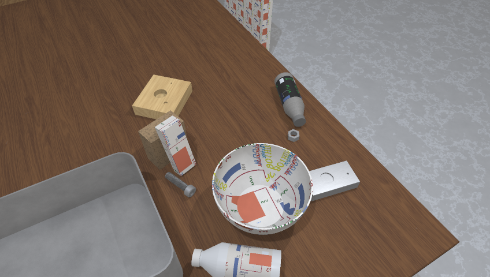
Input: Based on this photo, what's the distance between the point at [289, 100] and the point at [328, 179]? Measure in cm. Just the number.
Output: 22.3
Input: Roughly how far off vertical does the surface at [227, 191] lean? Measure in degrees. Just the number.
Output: 34
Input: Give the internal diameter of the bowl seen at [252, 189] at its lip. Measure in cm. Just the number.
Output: 18.3
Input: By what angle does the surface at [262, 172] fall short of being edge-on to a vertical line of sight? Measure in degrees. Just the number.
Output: 37
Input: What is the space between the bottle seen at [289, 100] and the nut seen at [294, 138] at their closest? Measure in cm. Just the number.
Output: 1.0
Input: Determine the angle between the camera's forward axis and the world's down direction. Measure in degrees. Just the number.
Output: 39
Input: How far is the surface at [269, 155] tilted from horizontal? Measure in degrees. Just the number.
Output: 73
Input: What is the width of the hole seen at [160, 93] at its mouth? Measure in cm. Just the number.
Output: 3.3
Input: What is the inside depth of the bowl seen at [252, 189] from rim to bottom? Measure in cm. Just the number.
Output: 8.9
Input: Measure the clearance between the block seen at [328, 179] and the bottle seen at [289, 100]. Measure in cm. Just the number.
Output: 13.2
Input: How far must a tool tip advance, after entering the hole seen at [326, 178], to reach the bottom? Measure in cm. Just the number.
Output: 0.3
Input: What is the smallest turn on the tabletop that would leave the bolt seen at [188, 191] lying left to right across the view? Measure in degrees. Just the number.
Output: 37
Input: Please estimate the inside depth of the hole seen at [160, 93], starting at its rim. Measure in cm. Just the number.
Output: 1.5
